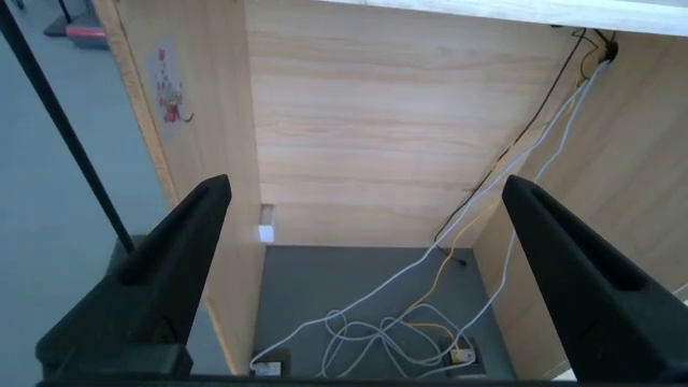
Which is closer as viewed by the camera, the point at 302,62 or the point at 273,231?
the point at 302,62

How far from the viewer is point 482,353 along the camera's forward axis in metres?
1.093

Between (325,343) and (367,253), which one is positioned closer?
(325,343)

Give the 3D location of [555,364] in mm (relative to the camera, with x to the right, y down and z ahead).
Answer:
(526, 404, 923)

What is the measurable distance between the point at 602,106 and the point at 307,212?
785mm

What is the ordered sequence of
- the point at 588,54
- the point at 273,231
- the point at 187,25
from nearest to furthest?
1. the point at 187,25
2. the point at 588,54
3. the point at 273,231

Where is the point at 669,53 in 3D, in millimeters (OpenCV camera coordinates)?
(589, -275, 675)

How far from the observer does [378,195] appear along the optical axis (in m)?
1.090

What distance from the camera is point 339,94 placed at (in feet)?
2.751

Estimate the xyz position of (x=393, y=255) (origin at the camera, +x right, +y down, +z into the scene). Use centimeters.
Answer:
(16.7, 17.8, 124.8)

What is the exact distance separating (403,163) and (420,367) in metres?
0.577

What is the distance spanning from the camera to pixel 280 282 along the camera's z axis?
3.729 feet

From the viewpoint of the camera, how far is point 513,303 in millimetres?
1083

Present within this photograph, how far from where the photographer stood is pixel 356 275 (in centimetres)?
118.5

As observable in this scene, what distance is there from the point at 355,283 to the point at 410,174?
0.393 metres

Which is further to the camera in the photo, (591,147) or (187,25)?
(591,147)

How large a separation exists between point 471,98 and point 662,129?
0.361 meters

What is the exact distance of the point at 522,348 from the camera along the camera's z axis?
1.042 metres

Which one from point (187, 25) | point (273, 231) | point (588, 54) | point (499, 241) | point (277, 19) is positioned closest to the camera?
point (187, 25)

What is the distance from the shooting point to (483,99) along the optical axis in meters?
0.880

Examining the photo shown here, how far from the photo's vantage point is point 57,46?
1882 millimetres

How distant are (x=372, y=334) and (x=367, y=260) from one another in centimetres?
24.3

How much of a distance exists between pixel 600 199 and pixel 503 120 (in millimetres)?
284
